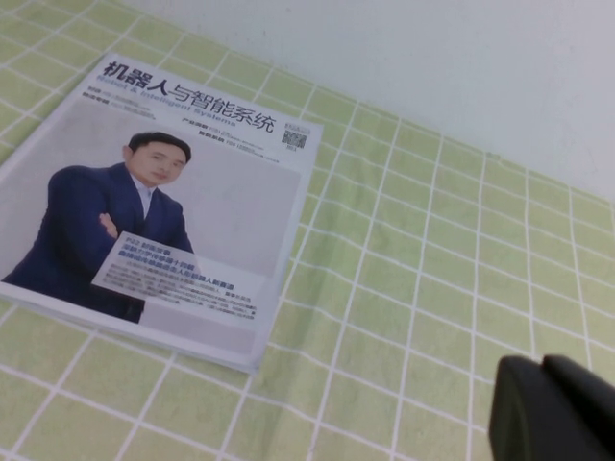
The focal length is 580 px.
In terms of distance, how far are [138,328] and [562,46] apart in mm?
437

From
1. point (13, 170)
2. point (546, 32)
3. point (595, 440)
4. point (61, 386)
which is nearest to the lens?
point (595, 440)

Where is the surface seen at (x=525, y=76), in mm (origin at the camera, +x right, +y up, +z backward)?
(207, 158, -555)

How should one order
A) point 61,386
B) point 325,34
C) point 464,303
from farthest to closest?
point 325,34 > point 464,303 > point 61,386

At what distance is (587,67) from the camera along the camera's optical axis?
53.4 cm

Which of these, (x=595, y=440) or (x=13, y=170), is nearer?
(x=595, y=440)

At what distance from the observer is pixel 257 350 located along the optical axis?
37.1cm

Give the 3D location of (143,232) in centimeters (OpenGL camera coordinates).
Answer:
(-11.2, 0.7, -40.5)

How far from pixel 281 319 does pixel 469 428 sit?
141 mm

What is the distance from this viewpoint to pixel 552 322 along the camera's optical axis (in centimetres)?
47.2

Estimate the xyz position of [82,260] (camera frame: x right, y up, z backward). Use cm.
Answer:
(-14.3, -1.1, -37.5)

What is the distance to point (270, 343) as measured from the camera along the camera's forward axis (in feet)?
1.24

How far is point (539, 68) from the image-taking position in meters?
0.55

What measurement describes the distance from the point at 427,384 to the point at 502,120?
31.8 centimetres

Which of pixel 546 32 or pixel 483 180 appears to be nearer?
pixel 546 32

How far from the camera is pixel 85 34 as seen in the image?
1.796ft

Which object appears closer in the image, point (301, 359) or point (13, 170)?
point (301, 359)

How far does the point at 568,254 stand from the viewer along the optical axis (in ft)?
1.77

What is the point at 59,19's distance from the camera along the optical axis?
55.1 centimetres

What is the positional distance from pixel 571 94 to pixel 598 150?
0.07 m

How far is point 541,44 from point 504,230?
0.17 metres

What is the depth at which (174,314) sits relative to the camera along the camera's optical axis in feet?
1.21

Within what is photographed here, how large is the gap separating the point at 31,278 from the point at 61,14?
317mm
